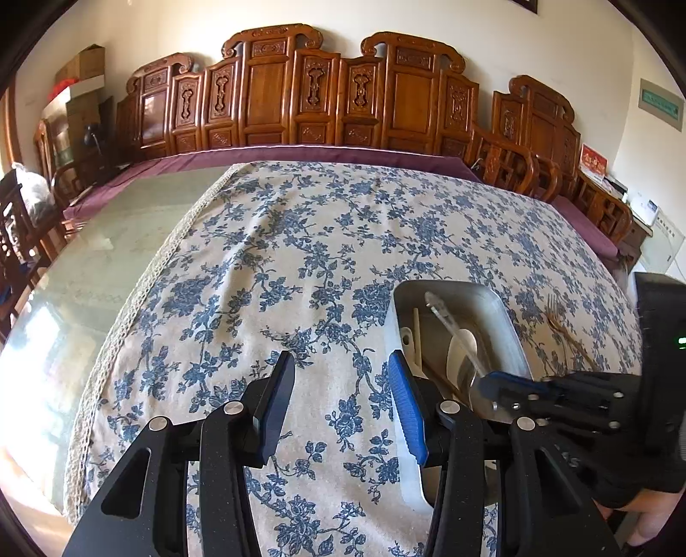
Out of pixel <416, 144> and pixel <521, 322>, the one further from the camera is pixel <416, 144>.
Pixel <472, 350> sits 23.9 cm from the camera.
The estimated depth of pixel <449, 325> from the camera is 25.1 cm.
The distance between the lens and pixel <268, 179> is 50.7 cm.
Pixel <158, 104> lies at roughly 93.7 cm from the camera.
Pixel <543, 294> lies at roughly 33.4 cm from the camera.
